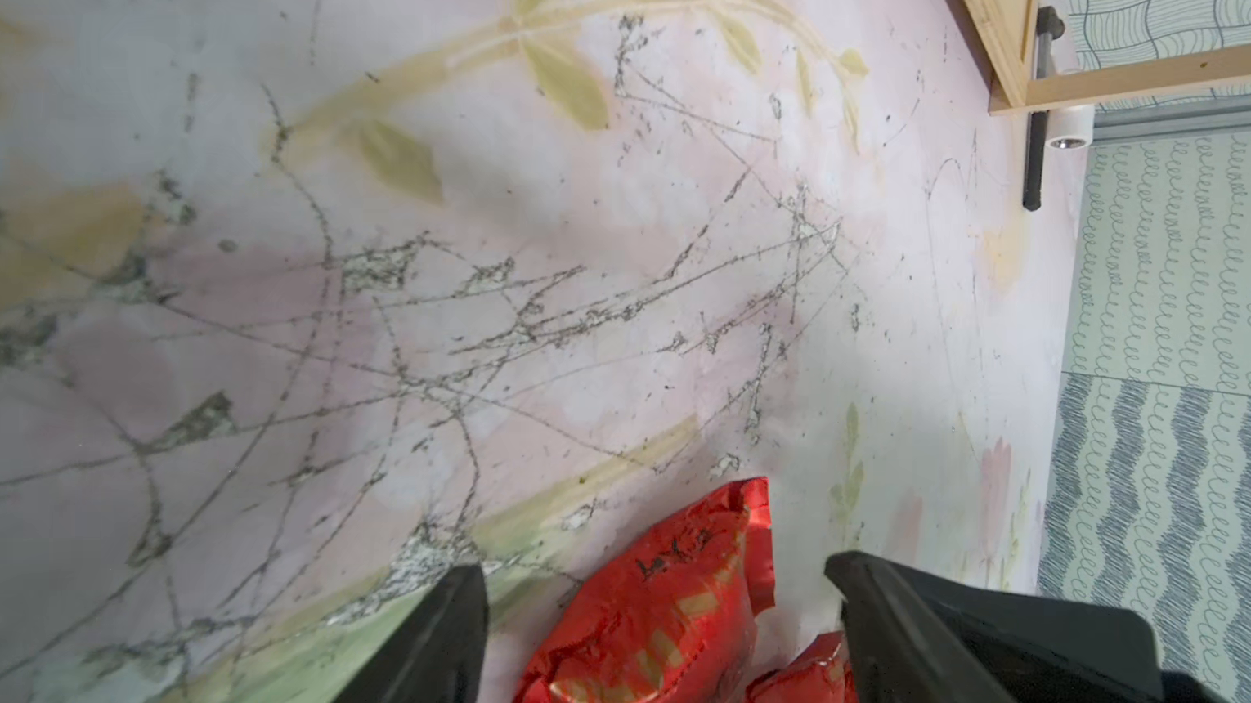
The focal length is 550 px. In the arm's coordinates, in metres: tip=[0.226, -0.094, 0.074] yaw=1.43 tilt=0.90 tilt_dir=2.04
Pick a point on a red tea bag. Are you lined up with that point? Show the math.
Red tea bag: pixel (636, 669)
Where the gripper would land if lowered vertically: (496, 500)
Gap right in the picture ~ 0.021 m
Gap up in the picture ~ -0.036 m
Picture right, in the arm's axes = (cos(yaw), sin(yaw)) = (cos(1.43), sin(1.43)) = (0.140, 0.990)
Picture up, in the arm's axes = (-sin(yaw), cos(yaw)) = (-0.990, 0.140)
Move = gap right * picture right + gap up * picture up = 0.021 * (0.140, 0.990) + (-0.036) * (-0.990, 0.140) = (0.039, 0.016) m
Goal = tip + move = (0.226, -0.094) + (0.039, 0.016) = (0.265, -0.078) m
Length of the move = sqrt(0.039**2 + 0.016**2) = 0.042 m
Lined up (within 0.02 m)? 0.042 >= 0.02, so no
